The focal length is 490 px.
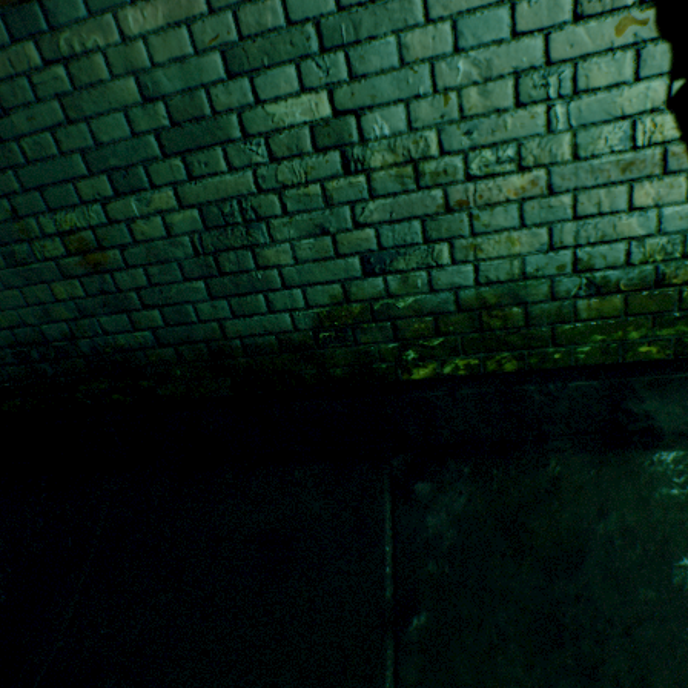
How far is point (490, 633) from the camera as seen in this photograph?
1571 mm

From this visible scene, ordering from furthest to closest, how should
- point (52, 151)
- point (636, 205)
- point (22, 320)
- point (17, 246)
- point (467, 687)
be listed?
1. point (22, 320)
2. point (17, 246)
3. point (52, 151)
4. point (636, 205)
5. point (467, 687)

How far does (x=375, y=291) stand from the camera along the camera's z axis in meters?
1.84

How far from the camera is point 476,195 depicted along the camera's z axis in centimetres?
163

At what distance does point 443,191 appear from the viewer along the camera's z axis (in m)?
1.64

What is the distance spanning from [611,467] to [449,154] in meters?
1.19

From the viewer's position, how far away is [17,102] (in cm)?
165

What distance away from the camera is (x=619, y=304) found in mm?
1752

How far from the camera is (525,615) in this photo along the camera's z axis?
158 cm

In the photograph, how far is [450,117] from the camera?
1527mm

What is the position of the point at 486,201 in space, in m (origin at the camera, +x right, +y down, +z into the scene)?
(0.46, -0.47, 1.64)

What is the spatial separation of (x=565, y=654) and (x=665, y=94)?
162 centimetres

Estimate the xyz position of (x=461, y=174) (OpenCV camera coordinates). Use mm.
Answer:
(372, -550, 1604)

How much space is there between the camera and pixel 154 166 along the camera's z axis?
67.2 inches

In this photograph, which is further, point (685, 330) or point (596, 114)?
point (685, 330)

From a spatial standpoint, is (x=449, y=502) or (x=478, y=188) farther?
(x=449, y=502)

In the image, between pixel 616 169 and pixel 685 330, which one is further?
pixel 685 330

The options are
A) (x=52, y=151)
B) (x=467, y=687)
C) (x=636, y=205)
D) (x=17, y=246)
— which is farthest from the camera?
(x=17, y=246)

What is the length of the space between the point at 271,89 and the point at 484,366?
1245 mm

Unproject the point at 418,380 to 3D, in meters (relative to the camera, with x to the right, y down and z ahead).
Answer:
(0.29, 0.14, 1.99)

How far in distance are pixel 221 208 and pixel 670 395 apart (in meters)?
1.69

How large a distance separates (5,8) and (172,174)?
2.39ft

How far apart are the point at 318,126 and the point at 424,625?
1.64 meters
